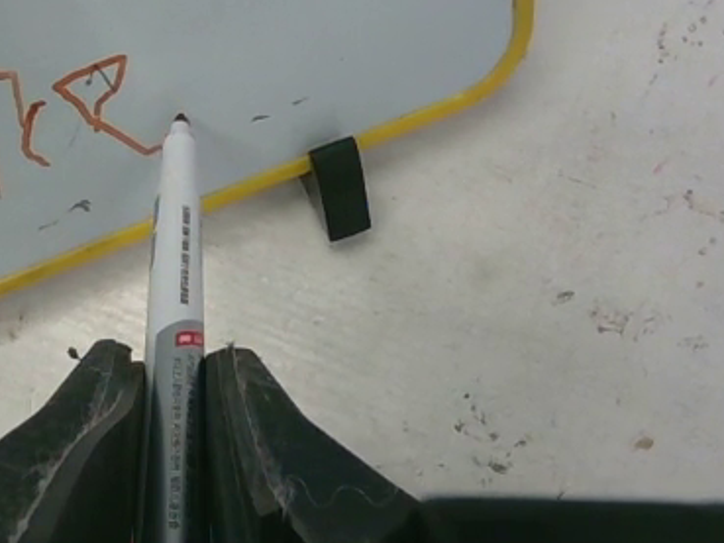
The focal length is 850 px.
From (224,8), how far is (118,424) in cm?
11.9

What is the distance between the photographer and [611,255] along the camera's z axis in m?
0.269

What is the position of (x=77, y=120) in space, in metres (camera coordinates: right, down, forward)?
(-0.067, -0.036, 0.194)

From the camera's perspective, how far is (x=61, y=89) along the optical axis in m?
0.186

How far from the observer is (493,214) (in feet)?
0.882

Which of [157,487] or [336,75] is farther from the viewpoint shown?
[336,75]

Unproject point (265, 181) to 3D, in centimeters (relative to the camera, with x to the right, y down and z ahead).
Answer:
(-2.7, -2.5, 23.2)

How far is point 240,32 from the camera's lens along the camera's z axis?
19.5cm

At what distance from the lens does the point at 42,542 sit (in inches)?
2.32

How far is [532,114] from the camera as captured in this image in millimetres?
276

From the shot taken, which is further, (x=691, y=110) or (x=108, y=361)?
(x=691, y=110)

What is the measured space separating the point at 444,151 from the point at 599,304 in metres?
0.063

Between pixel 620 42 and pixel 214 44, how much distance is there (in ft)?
0.475

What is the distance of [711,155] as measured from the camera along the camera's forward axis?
0.913ft

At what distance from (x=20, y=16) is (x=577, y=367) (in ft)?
0.592

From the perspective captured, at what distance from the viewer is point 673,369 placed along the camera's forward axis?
264 mm

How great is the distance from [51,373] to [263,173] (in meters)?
0.090

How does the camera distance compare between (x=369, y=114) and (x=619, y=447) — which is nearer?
(x=369, y=114)

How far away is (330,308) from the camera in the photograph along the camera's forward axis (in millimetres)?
258

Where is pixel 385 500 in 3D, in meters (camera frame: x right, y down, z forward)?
(0.002, 0.021, 0.081)

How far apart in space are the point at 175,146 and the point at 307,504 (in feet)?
0.418

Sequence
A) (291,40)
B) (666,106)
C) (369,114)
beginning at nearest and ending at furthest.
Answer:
(291,40) < (369,114) < (666,106)

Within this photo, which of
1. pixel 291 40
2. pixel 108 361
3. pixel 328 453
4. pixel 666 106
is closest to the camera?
pixel 328 453
